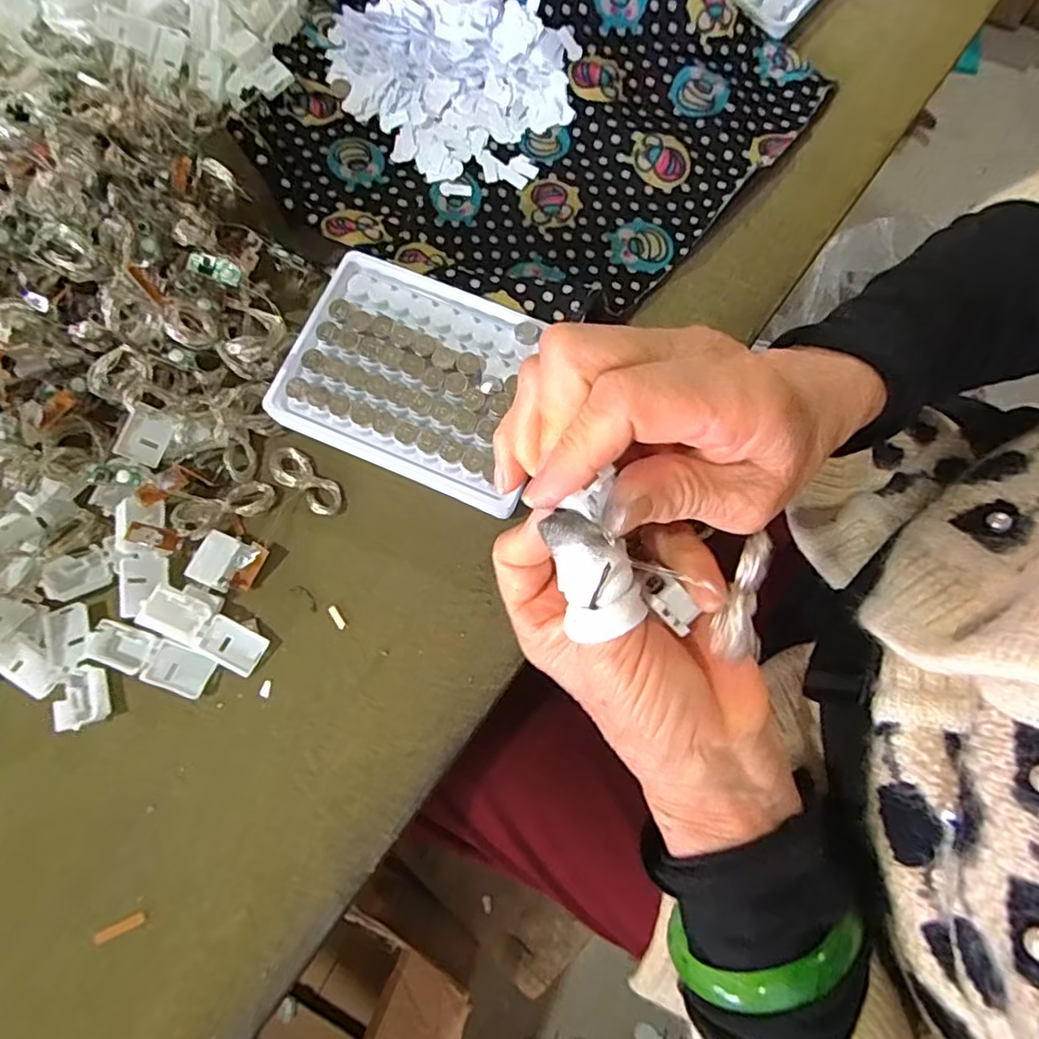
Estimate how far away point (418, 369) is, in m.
0.283
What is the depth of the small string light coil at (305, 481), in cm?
29.6
